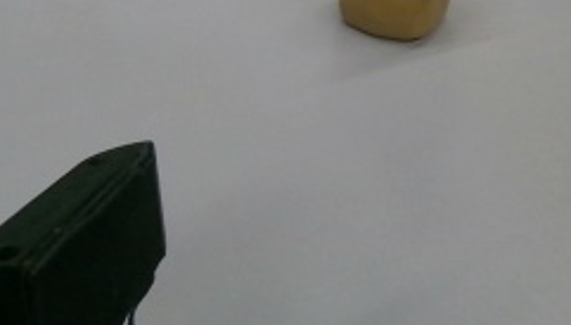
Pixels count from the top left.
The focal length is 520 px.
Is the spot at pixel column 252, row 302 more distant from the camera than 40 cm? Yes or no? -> no
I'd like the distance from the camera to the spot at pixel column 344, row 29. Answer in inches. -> That's 12.8 in.
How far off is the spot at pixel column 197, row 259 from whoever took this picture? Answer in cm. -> The depth is 20.1 cm.
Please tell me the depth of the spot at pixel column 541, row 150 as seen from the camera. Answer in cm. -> Around 24.1 cm.
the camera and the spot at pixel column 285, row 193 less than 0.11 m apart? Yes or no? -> no
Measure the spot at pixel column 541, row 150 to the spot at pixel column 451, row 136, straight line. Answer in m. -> 0.044 m or so.
